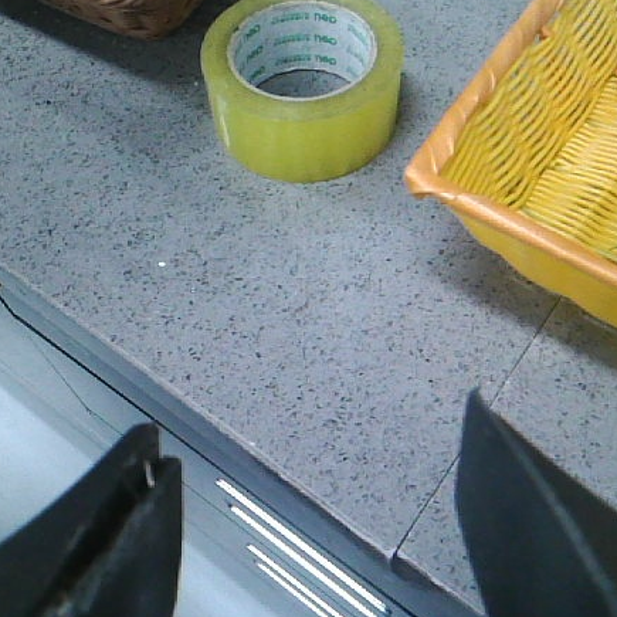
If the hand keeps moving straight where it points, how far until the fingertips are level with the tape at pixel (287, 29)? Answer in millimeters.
344 millimeters
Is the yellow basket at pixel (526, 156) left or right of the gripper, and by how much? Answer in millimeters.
109 millimeters right
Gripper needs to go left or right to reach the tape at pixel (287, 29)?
left
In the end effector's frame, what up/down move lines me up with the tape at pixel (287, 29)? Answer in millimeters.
64 millimeters up
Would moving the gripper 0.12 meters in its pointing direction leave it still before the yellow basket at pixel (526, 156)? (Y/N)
Y
